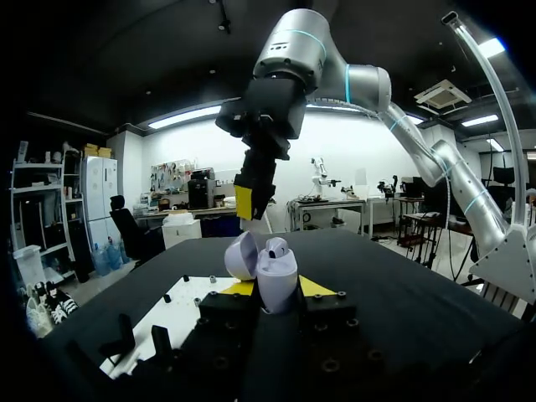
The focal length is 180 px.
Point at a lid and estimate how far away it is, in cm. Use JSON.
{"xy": [241, 255], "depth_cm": 10.4}
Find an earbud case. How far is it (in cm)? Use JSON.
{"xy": [276, 284], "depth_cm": 9.8}
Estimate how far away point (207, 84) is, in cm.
245.6
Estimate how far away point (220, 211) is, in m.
2.498
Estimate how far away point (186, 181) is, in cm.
300.4
